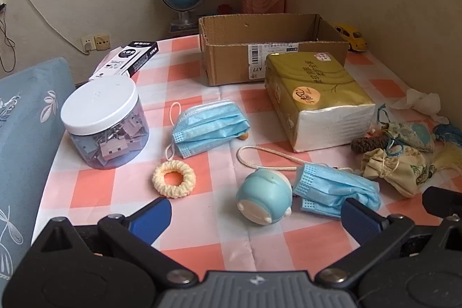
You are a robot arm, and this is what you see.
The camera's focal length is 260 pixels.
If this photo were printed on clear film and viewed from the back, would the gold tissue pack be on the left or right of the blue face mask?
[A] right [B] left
[B]
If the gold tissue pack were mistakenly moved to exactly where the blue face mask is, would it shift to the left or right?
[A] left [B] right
[A]
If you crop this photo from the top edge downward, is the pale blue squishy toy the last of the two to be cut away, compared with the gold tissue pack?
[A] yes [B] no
[A]
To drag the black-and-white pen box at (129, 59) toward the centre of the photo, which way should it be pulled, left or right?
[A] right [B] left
[A]
